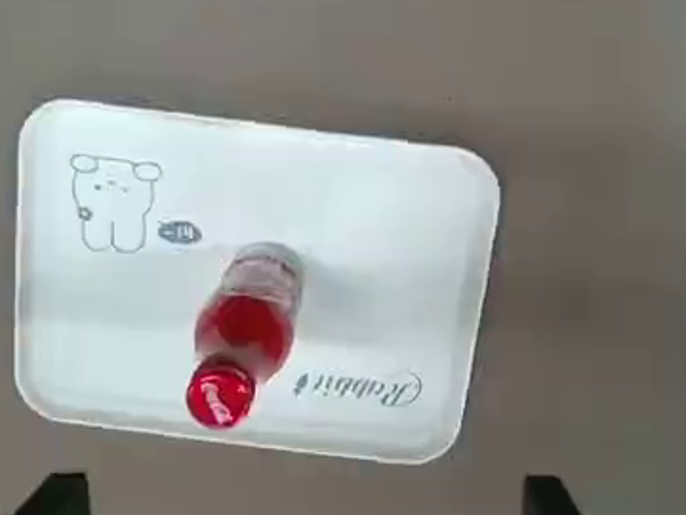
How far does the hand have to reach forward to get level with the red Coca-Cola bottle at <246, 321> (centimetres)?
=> 20.4 centimetres
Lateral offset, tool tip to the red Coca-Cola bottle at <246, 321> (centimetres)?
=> 4.6 centimetres left
